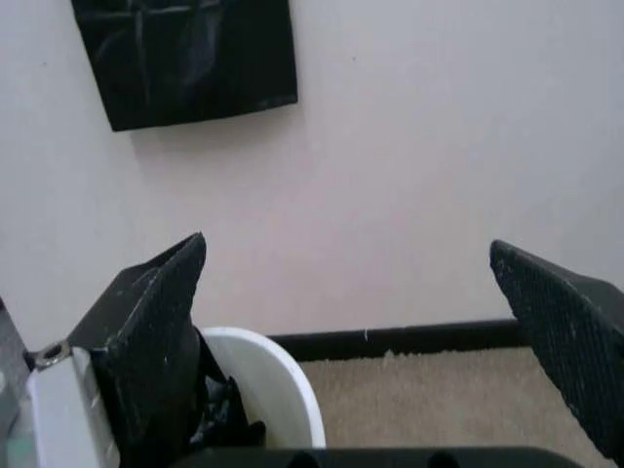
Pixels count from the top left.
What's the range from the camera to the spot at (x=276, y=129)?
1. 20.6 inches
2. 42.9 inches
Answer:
1
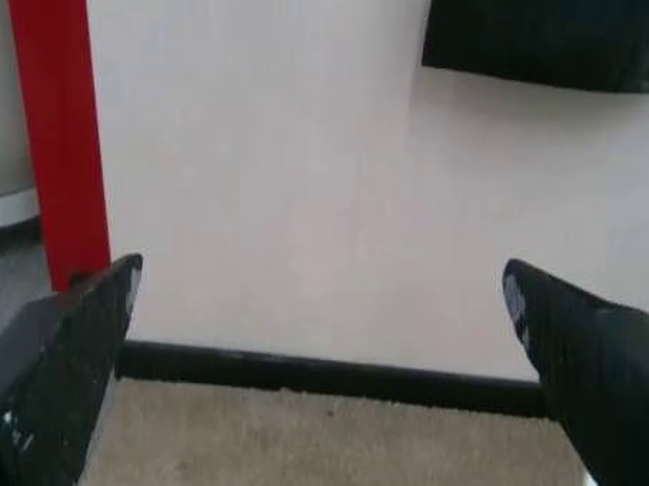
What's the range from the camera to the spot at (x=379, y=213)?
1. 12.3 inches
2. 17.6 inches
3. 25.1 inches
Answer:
3
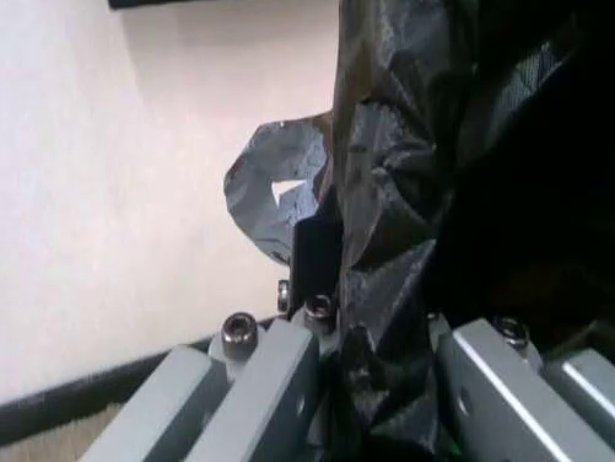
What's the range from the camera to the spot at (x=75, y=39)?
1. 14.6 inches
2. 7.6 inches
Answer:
1
